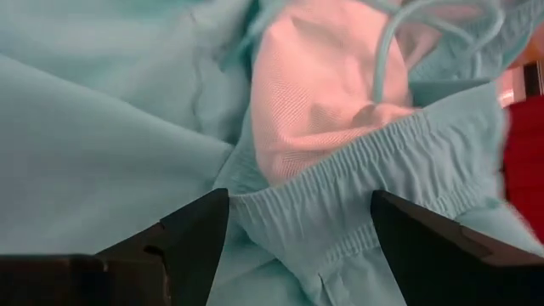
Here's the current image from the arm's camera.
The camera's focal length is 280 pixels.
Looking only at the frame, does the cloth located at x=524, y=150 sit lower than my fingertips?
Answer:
No.
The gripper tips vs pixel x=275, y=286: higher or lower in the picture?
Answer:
The gripper tips are higher in the picture.
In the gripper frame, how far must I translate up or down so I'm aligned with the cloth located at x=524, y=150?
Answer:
The TCP, moving up or down in the gripper frame to center on the cloth located at x=524, y=150, needs to go 4.4 cm down.
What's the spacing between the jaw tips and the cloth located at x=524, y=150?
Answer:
From the fingertips, the distance to the cloth located at x=524, y=150 comes to 32.4 cm.
